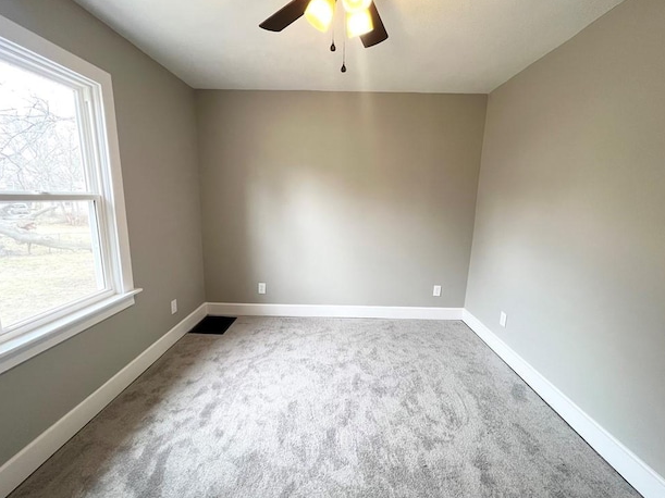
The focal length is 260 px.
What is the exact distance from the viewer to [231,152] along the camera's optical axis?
276cm

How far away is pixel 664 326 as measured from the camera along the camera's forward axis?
1214 mm

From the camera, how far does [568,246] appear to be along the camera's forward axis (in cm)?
173

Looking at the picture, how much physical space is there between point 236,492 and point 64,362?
1187 mm

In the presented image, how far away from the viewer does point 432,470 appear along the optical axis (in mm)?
1355

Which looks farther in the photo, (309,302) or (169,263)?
(309,302)

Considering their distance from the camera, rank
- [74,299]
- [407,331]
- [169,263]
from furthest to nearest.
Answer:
[407,331], [169,263], [74,299]

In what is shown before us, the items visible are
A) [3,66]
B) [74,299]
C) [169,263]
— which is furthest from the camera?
[169,263]

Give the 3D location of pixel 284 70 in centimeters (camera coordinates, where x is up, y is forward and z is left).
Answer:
(155, 222, 41)

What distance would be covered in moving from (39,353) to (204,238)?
1.71m

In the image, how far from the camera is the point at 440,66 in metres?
2.11

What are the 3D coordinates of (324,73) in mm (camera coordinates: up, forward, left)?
(1548, 2263, 65)

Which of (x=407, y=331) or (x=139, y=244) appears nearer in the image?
(x=139, y=244)

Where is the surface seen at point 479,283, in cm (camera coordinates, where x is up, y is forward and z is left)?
(-36, 277, -157)

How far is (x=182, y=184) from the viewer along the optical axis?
2489 millimetres

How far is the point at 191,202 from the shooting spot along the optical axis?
2658 millimetres

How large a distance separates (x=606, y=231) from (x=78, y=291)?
3.18 meters

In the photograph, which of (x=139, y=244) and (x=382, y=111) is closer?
(x=139, y=244)

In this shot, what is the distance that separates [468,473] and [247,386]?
1.45 m

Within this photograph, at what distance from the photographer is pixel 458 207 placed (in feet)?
9.35

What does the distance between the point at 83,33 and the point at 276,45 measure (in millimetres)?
1126

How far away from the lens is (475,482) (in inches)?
51.3

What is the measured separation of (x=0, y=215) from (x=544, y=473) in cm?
298
